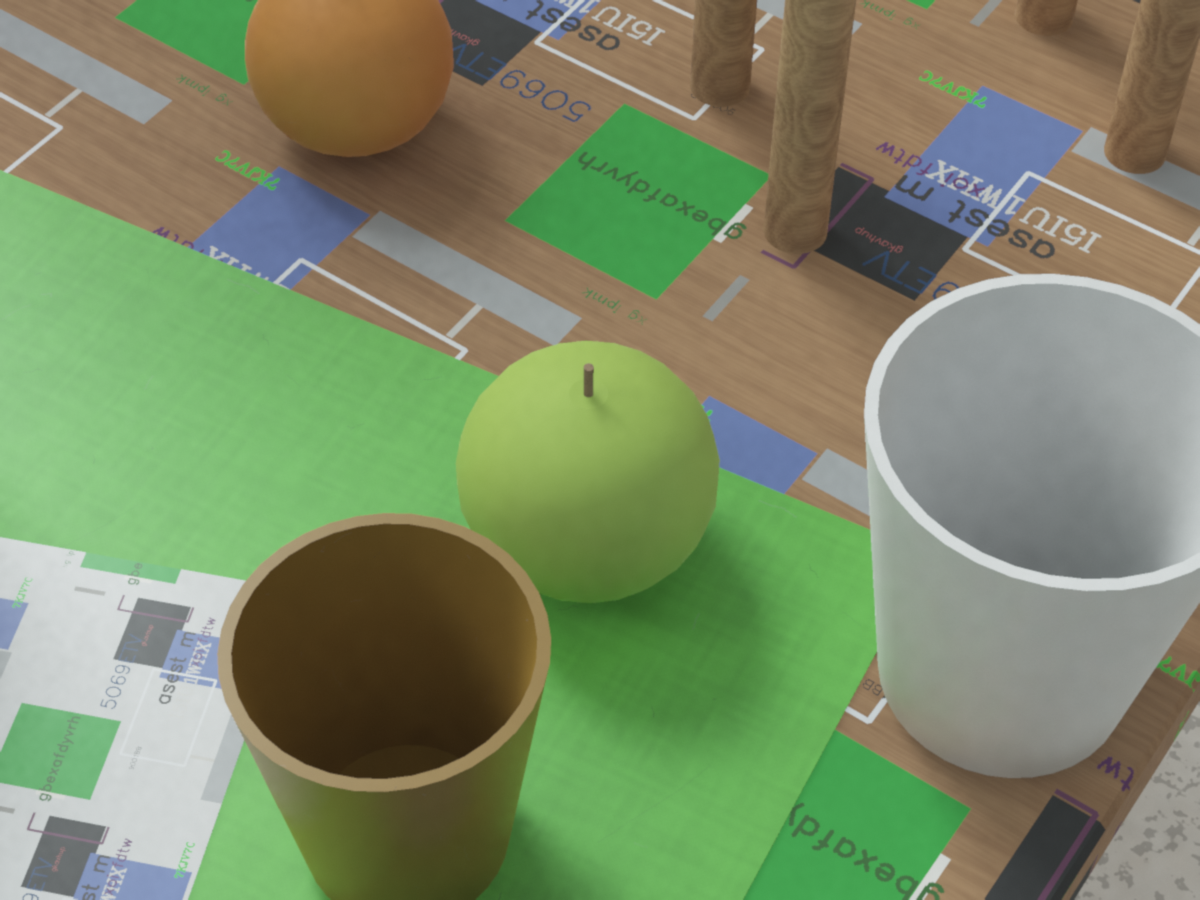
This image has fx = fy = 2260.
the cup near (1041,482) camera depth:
576 millimeters
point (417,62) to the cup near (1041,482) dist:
226 millimeters
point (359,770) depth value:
560 millimeters
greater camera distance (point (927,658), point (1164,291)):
point (1164,291)
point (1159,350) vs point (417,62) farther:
point (417,62)
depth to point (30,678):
580 millimeters
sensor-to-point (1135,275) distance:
673 millimeters
